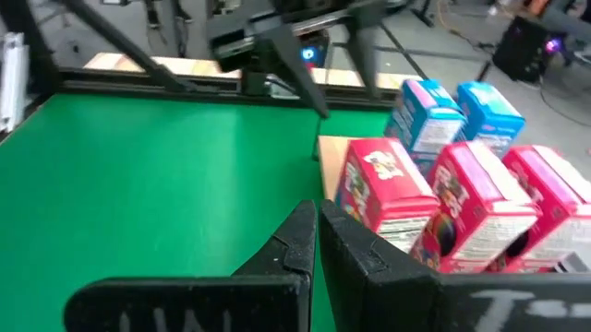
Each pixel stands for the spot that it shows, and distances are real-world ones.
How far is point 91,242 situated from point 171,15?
1.41 meters

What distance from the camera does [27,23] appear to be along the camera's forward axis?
1.527 feet

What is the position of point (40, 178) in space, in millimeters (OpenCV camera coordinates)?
(-331, 18, 388)

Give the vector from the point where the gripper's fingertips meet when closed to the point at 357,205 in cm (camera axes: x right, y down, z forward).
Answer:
(3.9, 1.3, 12.6)

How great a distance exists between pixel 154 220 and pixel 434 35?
400.9cm

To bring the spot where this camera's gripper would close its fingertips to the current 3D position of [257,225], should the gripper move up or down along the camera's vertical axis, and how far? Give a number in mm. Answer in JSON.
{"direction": "down", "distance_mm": 56}

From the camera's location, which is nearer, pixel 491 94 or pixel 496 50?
pixel 491 94

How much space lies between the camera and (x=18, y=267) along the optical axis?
301 millimetres

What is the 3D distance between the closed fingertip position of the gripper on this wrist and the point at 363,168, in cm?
11.8

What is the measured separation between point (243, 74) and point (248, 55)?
29.7cm

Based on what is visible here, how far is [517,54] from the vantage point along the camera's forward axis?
9.126 feet

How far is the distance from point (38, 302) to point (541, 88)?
372.1 centimetres

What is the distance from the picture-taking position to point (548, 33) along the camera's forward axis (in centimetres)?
251.9

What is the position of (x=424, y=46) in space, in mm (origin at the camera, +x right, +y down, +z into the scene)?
(1410, -1275, 3228)

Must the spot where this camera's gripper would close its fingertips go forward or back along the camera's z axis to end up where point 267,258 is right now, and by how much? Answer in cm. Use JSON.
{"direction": "back", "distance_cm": 4.5}

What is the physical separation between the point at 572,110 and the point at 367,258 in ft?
11.31

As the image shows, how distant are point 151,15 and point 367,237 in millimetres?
1858

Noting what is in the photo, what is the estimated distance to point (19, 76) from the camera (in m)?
0.47

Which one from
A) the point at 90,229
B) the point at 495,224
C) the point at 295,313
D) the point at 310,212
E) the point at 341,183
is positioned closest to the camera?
the point at 295,313

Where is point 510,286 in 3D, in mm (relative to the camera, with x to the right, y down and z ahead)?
(25, 14, 34)

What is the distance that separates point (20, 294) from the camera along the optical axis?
0.28 metres

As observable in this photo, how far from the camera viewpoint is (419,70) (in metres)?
2.69

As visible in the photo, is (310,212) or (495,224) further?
(495,224)

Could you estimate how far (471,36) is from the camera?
3.57 metres

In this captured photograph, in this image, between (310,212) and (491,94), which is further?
(491,94)

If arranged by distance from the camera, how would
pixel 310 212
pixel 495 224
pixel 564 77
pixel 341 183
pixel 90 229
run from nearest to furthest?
pixel 310 212 → pixel 495 224 → pixel 341 183 → pixel 90 229 → pixel 564 77

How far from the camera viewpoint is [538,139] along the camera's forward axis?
213.7 centimetres
